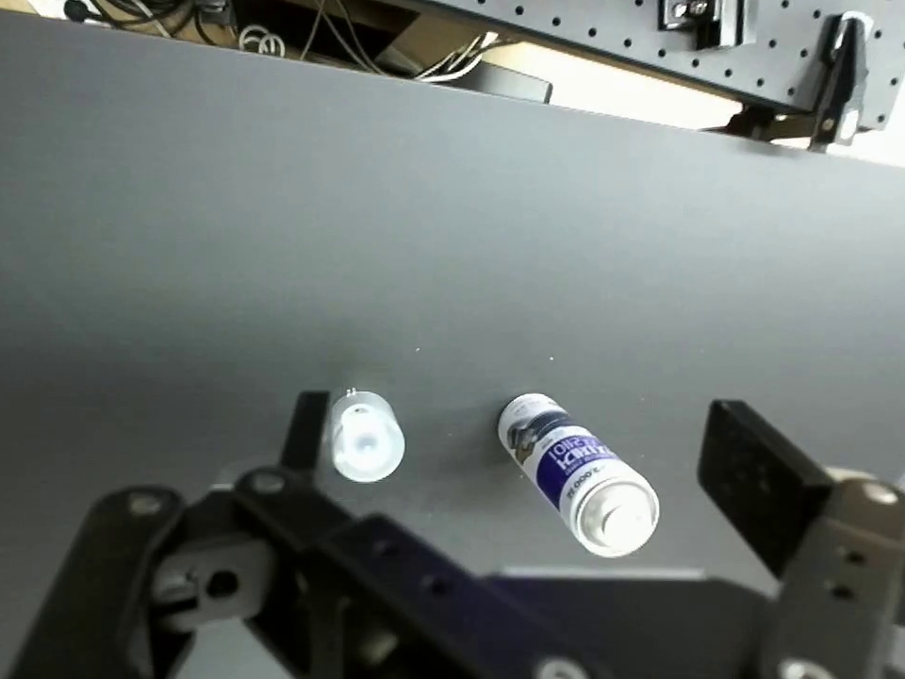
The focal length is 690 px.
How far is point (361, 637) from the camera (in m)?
0.10
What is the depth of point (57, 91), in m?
0.49
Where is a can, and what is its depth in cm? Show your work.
Position in the image: (599, 493)
Opposite edges: (549, 501), (605, 445)
Span in the image = sqrt((605 - 549)^2 + (501 - 445)^2) = 79 px
Actual span: about 5.7 cm
Depth = focal length * actual span / span in the image = 690 * 5.7 / 79 = 49.8 cm
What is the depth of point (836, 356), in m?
0.66
